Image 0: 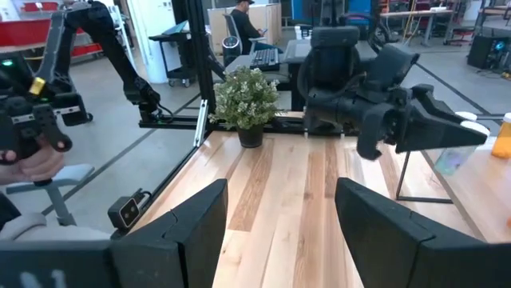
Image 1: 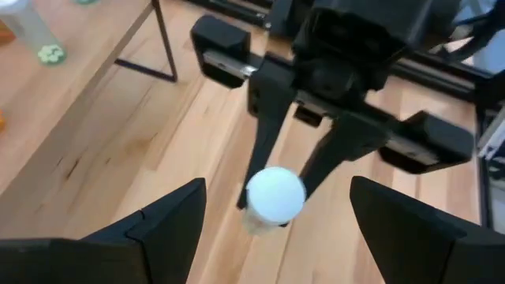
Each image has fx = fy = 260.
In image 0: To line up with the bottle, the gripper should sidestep right.
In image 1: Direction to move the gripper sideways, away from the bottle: right.
